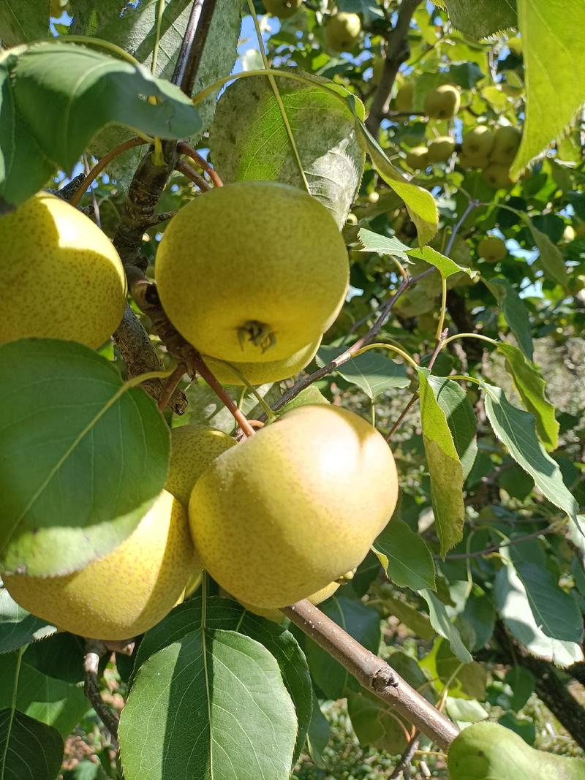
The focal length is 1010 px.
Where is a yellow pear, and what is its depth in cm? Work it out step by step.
Location: (293, 504)
Edge pixels: (210, 573), (381, 436)
Size in pixels = √((381 - 210)² + (573 - 436)²) = 219 px
Physical size ≈ 7.3 cm
Depth = focal length × physical size / size in pixels = 1010 × 7.3 / 219 = 33.7 cm
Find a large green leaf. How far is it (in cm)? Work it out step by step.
Location: (442, 466)
Edge pixels: (424, 368), (454, 544)
Size in pixels = √((454 - 424)² + (544 - 368)²) = 179 px
Physical size ≈ 7.2 cm
Depth = focal length × physical size / size in pixels = 1010 × 7.2 / 179 = 40.6 cm
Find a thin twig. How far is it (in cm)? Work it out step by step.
Location: (94, 688)
Edge pixels: (86, 640), (116, 748)
Size in pixels = √((116 - 86)² + (748 - 640)²) = 112 px
Physical size ≈ 5.1 cm
Depth = focal length × physical size / size in pixels = 1010 × 5.1 / 112 = 46.0 cm
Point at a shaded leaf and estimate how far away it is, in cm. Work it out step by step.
Location: (405, 556)
Edge pixels: (385, 527), (431, 589)
Size in pixels = √((431 - 385)² + (589 - 527)²) = 77 px
Physical size ≈ 3.5 cm
Depth = focal length × physical size / size in pixels = 1010 × 3.5 / 77 = 45.9 cm
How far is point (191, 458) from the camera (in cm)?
39.0
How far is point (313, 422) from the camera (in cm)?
34.9
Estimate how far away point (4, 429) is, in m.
0.309
